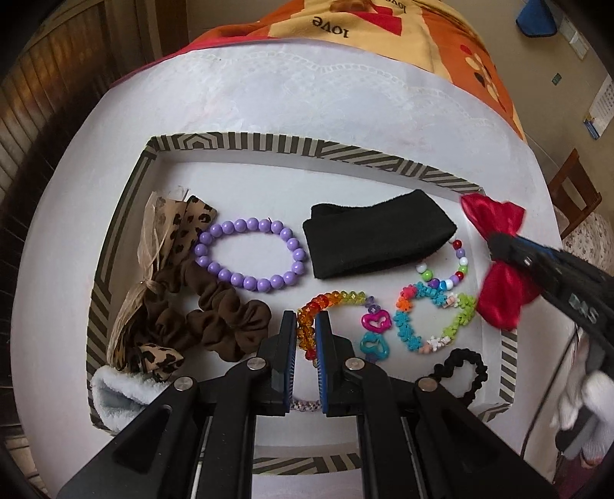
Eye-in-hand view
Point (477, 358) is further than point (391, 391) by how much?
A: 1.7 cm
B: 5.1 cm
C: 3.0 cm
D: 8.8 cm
D
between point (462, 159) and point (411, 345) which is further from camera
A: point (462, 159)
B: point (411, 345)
A
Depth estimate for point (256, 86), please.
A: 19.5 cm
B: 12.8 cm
A
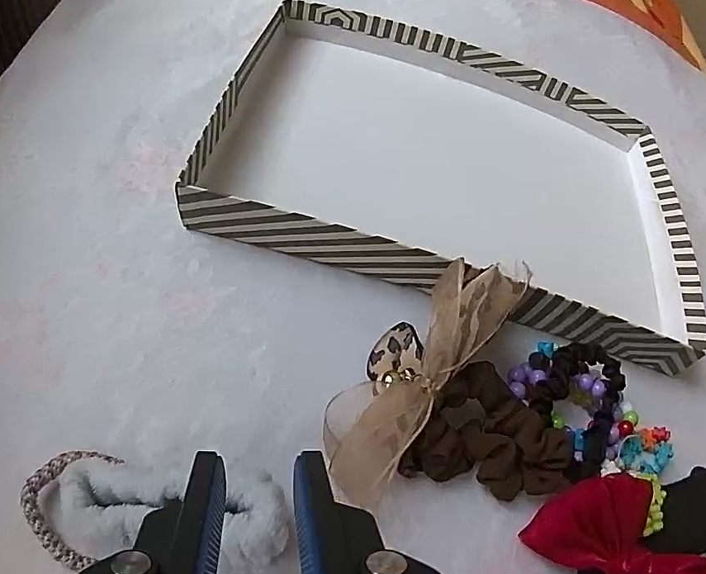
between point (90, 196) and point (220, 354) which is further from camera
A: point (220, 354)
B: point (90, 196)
B
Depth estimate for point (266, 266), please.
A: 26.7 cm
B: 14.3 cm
A
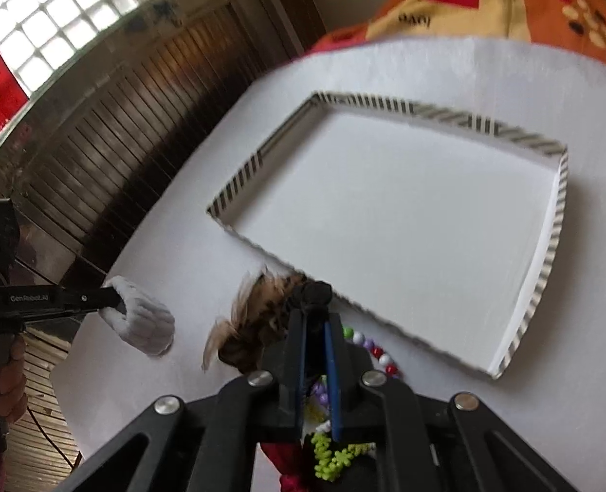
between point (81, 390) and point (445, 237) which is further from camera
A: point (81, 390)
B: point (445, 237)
A
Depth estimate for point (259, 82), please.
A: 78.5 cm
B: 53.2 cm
B
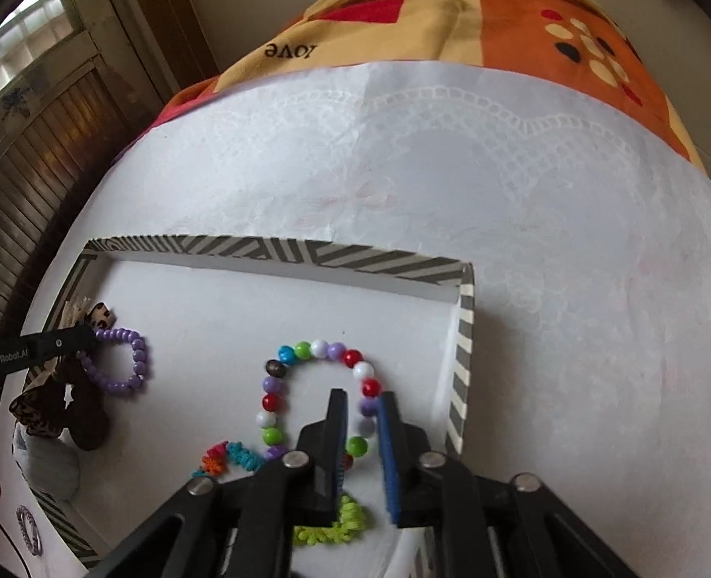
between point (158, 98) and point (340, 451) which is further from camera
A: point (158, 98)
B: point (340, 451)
A
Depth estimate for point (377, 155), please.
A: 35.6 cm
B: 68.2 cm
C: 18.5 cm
C
